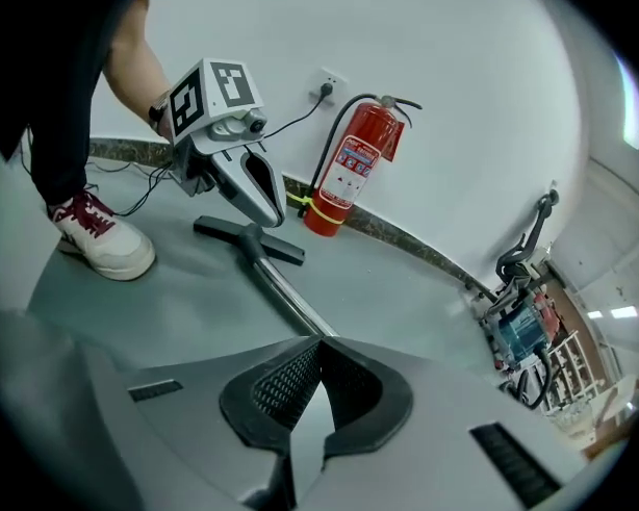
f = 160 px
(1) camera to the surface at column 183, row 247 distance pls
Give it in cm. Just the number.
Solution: 26.4
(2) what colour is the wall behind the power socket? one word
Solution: White
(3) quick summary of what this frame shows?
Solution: A fisheye view of a room corner with a fire extinguisher by the wall, a person at the left holding a device with square black-and-white markers, and gripper parts along the bottom.
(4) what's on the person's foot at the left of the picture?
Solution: It's a light-coloured sneaker with dark red laces.
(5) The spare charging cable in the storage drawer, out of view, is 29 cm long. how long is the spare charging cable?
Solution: The spare charging cable is 29 cm long.
